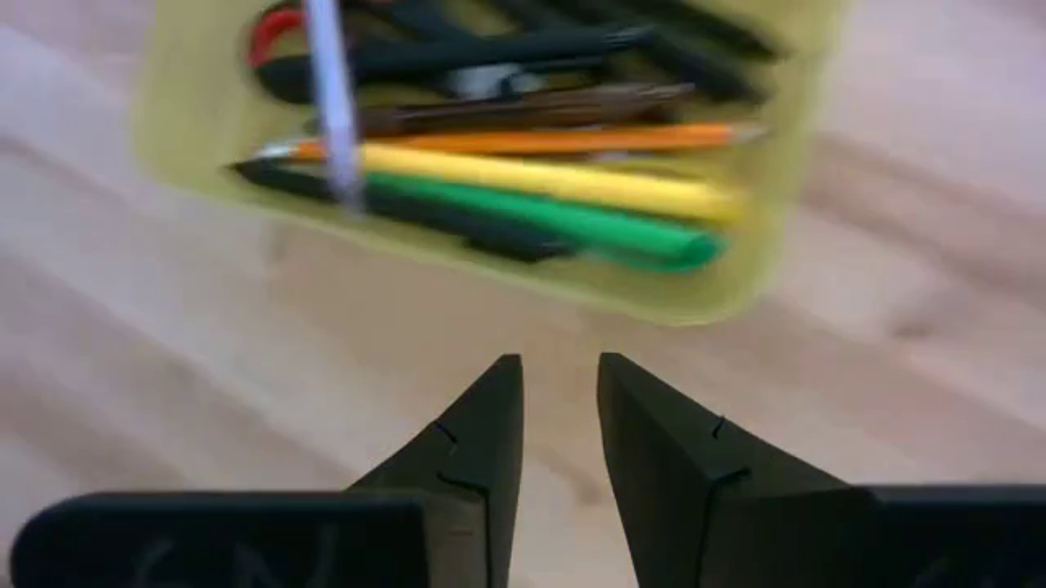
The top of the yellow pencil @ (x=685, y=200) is 2cm above the tabletop.
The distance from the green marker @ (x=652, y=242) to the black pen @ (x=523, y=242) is 4cm.
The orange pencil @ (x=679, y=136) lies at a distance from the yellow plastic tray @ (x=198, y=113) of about 20cm.
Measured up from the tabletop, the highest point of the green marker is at 2cm.
